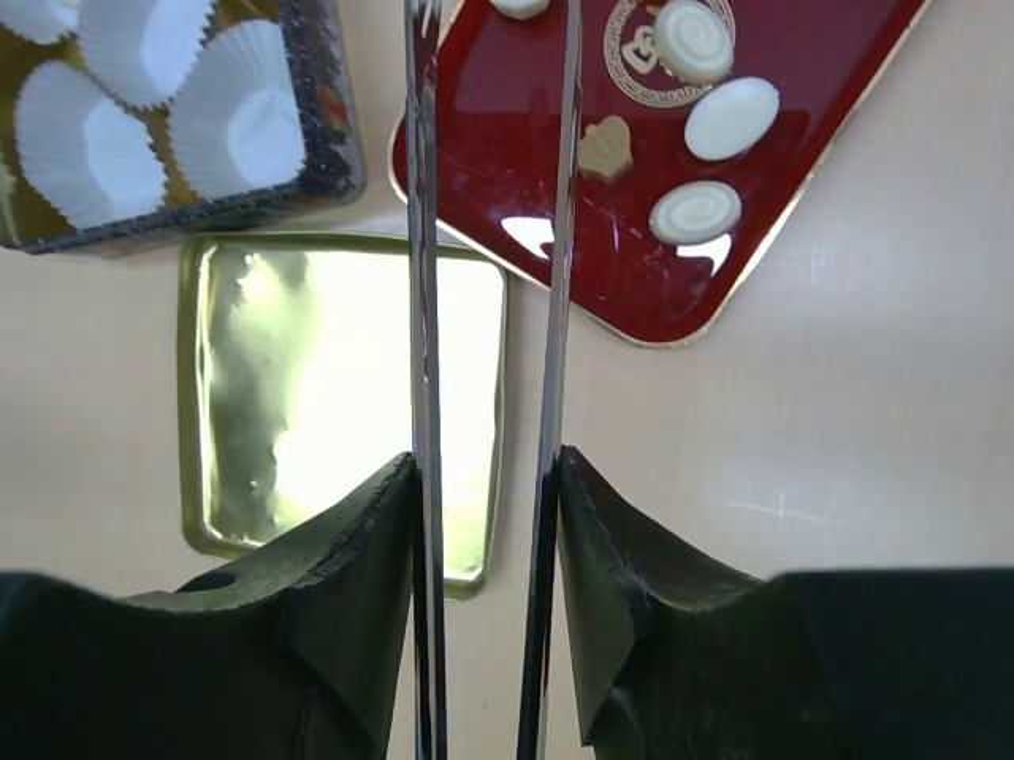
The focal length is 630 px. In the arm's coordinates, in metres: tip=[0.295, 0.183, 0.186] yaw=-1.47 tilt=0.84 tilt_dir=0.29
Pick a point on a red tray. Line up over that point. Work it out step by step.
Red tray: pixel (821, 51)
Where the gripper would land: (566, 406)
Gap right in the picture ≈ 0.110 m
Gap up in the picture ≈ 0.151 m
Picture right, in the arm's axes = (cos(yaw), sin(yaw)) = (cos(-1.47), sin(-1.47)) = (0.101, -0.995)
Picture up, in the arm's axes = (-sin(yaw), cos(yaw)) = (0.995, 0.101)
Move = gap right × picture right + gap up × picture up = 0.110 × (0.101, -0.995) + 0.151 × (0.995, 0.101) = (0.161, -0.094) m
Target = tip + move = (0.295, 0.183) + (0.161, -0.094) = (0.456, 0.089) m
Length of the move = √(0.161² + (-0.094)²) = 0.186 m
Already lined up (within 0.02 m)? 0.186 ≥ 0.02, so no
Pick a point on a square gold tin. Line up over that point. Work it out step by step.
Square gold tin: pixel (293, 320)
Where the gripper would land: (566, 406)
Gap right in the picture ≈ -0.140 m
Gap up in the picture ≈ 0.044 m
Picture right, in the arm's axes = (cos(yaw), sin(yaw)) = (cos(-1.47), sin(-1.47)) = (0.101, -0.995)
Picture up, in the arm's axes = (-sin(yaw), cos(yaw)) = (0.995, 0.101)
Move = gap right × picture right + gap up × picture up = -0.140 × (0.101, -0.995) + 0.044 × (0.995, 0.101) = (0.030, 0.144) m
Target = tip + move = (0.295, 0.183) + (0.030, 0.144) = (0.325, 0.327) m
Length of the move = √(0.030² + 0.144²) = 0.147 m
Already lined up (within 0.02 m)? 0.147 ≥ 0.02, so no
